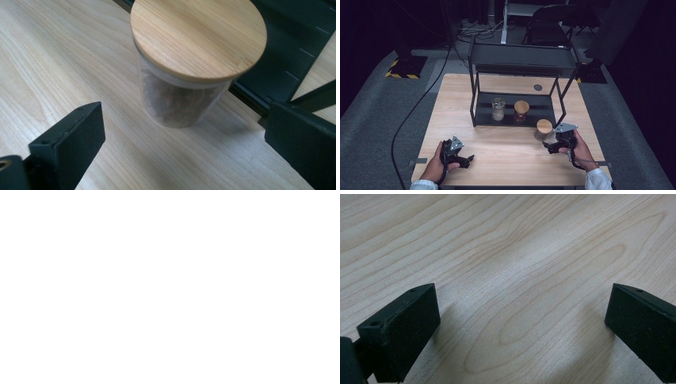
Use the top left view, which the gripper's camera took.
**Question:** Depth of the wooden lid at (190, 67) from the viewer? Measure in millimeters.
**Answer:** 72 mm

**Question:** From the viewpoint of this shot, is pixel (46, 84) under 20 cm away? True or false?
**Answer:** true

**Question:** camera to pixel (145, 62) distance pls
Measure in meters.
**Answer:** 0.080 m

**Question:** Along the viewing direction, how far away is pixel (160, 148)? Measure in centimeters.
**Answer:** 14.0 cm

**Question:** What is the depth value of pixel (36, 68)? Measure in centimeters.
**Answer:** 15.9 cm

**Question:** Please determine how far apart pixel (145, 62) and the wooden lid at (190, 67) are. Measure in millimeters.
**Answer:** 22 mm

